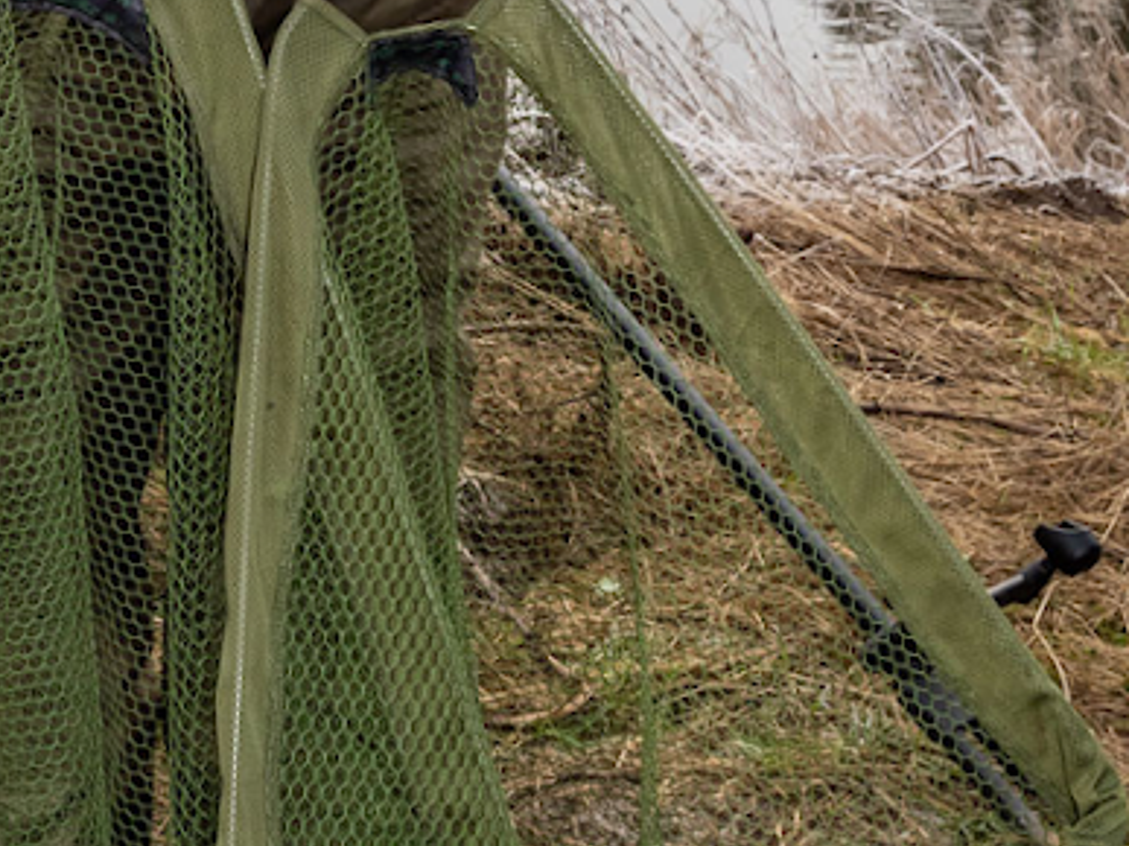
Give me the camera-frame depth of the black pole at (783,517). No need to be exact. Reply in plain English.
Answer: The depth of the black pole at (783,517) is 9 feet.
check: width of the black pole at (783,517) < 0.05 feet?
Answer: No
